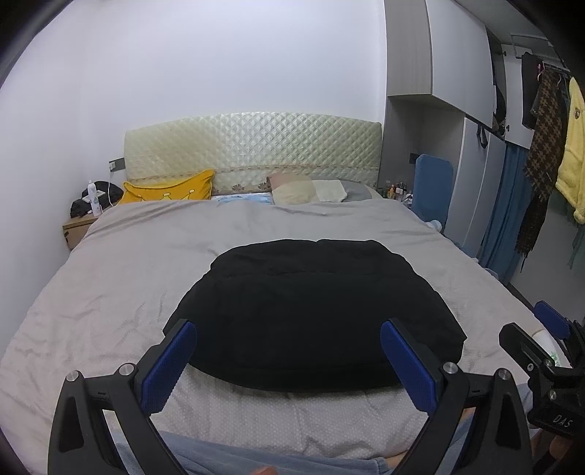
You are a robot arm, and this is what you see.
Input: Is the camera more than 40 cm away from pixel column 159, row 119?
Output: yes
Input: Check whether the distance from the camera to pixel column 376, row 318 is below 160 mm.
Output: no
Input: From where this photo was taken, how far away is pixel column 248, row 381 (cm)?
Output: I'd estimate 28.9 cm.
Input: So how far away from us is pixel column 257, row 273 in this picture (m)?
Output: I'd say 0.393 m.
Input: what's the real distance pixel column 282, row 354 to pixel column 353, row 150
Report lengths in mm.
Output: Estimated: 1418 mm.
